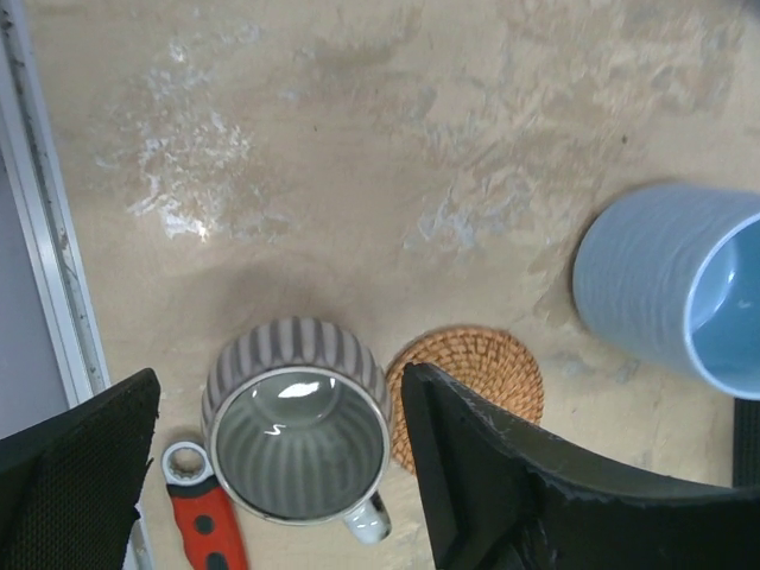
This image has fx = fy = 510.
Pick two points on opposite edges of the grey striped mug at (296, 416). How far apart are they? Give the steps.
Actual span ≈ 10.2 cm
Edges: (295, 524), (297, 318)
Apparent span = sqrt((297 - 295)^2 + (524 - 318)^2) = 206 px
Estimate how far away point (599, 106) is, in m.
0.292
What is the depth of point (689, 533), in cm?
4.6
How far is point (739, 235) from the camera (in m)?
0.292
